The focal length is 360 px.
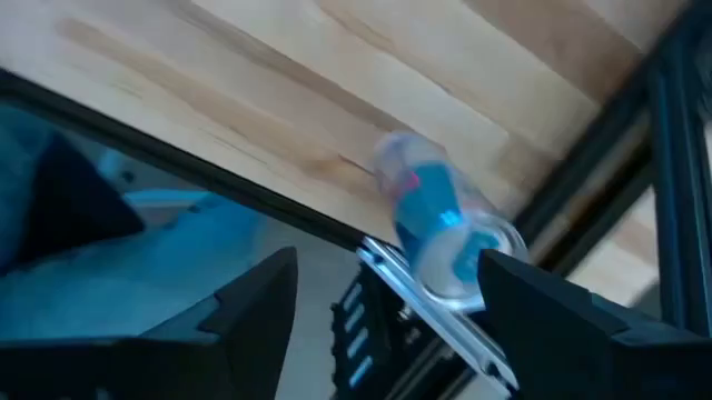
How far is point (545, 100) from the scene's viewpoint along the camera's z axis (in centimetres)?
27.7

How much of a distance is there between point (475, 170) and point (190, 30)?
9.13 inches

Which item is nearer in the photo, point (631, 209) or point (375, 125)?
point (375, 125)

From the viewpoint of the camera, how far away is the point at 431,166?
20.4 cm

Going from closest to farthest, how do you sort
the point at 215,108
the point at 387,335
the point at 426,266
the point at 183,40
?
the point at 426,266
the point at 183,40
the point at 215,108
the point at 387,335

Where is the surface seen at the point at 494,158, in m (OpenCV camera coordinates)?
(0.108, -0.035, 0.294)

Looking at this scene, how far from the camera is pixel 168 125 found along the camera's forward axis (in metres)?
0.259

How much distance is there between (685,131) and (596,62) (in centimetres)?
7.9

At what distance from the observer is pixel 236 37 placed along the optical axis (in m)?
0.238

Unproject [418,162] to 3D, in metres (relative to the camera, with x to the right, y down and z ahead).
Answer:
(0.033, -0.022, 0.210)

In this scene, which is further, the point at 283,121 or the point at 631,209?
the point at 631,209

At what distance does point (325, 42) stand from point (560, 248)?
26.7 cm

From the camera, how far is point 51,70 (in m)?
0.237

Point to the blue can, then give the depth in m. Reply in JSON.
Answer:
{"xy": [438, 217], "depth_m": 0.164}

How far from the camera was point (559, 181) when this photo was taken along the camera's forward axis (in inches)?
11.80

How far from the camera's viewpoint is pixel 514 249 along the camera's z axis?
0.171 m

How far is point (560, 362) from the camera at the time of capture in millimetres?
70

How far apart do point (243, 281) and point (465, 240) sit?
110 millimetres
